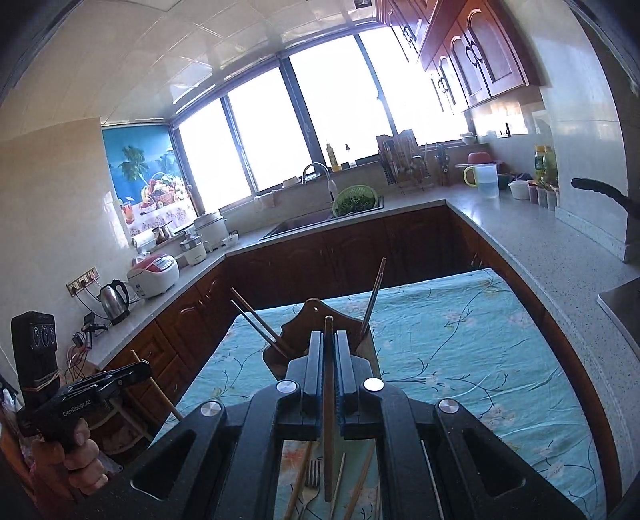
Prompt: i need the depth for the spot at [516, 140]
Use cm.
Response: About 87.3 centimetres.

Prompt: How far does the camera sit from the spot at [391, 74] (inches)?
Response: About 52.6 inches.

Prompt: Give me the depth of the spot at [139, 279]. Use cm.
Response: About 105.5 centimetres.

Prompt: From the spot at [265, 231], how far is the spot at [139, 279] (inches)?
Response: About 37.2 inches.

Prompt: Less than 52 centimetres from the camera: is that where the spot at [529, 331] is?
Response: Yes.

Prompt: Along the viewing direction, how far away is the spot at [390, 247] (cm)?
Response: About 125.6 centimetres.

